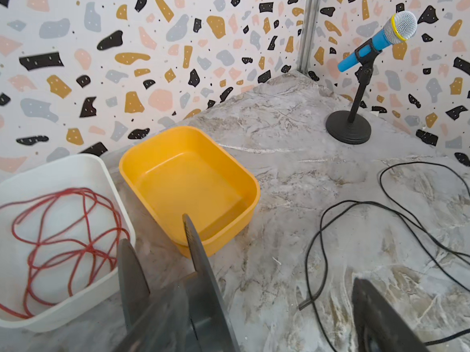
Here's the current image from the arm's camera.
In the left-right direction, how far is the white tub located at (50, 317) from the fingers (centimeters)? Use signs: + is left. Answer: 25.5
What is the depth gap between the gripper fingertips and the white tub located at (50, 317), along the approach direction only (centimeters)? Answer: 14.0
